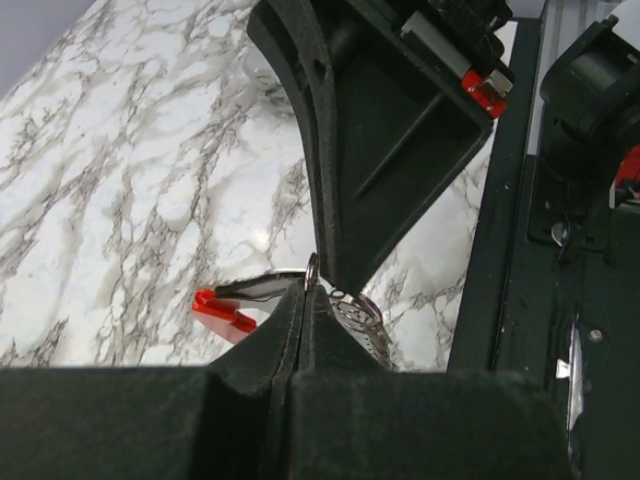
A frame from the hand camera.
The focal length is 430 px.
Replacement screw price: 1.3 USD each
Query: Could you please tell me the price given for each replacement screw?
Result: 1.3 USD each
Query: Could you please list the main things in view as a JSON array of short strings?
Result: ["marble-patterned surface", "black gripper fingers", "large black tapered part", "metal item with a red end", "black frame with screws"]
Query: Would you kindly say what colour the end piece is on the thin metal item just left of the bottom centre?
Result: The end piece is red.
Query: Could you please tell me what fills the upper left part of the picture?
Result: It is a pale surface with a veined, marble-like pattern.
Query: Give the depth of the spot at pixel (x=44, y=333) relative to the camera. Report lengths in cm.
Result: 44.0
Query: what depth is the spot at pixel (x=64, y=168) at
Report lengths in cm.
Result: 55.7
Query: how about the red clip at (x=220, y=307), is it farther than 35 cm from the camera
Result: No
